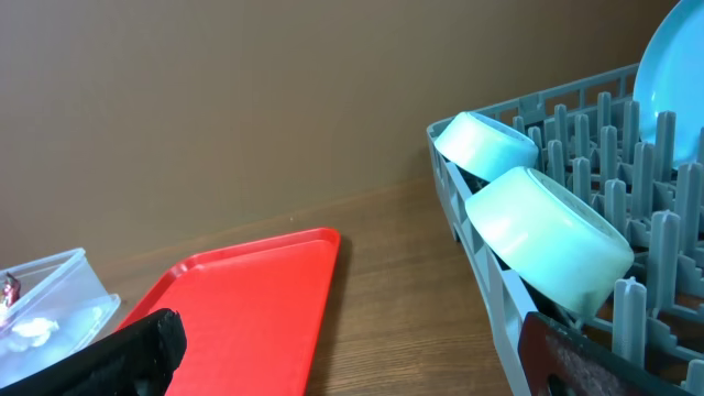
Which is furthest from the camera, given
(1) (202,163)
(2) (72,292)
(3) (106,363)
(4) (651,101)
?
(1) (202,163)

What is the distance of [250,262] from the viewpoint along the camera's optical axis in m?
0.54

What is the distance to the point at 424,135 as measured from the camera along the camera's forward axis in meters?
0.59

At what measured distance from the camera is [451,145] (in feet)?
1.29

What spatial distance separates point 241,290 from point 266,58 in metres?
0.35

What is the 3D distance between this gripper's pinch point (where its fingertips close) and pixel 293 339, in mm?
302

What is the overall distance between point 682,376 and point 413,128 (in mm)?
440

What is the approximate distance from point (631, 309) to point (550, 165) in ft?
0.72

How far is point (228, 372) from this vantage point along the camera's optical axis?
355 millimetres

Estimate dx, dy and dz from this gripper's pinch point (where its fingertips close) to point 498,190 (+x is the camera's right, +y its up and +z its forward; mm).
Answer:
(107, 39, 158)

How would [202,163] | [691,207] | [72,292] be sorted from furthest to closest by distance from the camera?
1. [202,163]
2. [72,292]
3. [691,207]

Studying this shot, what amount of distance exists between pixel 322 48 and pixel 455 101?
0.733ft

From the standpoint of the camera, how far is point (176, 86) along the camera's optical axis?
0.57 m

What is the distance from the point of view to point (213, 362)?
1.230 ft

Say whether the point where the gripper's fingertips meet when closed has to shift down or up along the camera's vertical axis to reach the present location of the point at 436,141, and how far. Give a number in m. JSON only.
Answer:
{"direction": "up", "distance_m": 0.101}

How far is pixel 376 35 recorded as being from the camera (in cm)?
52.8

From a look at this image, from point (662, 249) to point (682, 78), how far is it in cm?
26.6

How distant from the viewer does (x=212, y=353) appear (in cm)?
38.8

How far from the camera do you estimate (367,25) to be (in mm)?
523

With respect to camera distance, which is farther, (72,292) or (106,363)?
(72,292)

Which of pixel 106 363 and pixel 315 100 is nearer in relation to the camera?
pixel 106 363

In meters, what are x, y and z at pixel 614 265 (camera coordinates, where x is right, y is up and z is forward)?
(0.164, -0.042, 0.218)

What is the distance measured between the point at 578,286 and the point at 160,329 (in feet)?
0.76

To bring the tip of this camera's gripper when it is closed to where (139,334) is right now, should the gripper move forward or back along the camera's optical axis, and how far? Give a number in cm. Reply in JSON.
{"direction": "back", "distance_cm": 1.8}

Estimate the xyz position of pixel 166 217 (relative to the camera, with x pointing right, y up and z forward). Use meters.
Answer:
(-0.350, -0.039, 0.683)

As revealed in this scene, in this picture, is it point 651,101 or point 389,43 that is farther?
point 389,43

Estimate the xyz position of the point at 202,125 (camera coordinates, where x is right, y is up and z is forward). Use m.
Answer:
(-0.247, 0.121, 0.603)
